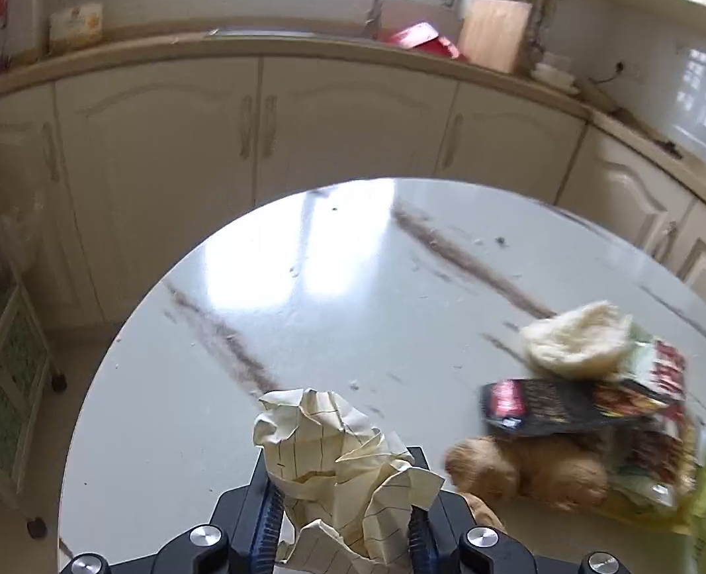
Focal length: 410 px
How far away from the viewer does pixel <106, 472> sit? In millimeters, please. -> about 128 mm
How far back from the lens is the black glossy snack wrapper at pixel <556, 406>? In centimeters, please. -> about 15.6 cm
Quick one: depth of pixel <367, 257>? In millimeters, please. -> about 272 mm
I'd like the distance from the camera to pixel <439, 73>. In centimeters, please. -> about 84.6 cm
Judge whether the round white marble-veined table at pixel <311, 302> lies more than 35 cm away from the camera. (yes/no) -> no
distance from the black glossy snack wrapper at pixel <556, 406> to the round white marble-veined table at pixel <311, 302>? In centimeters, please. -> about 13.2 cm
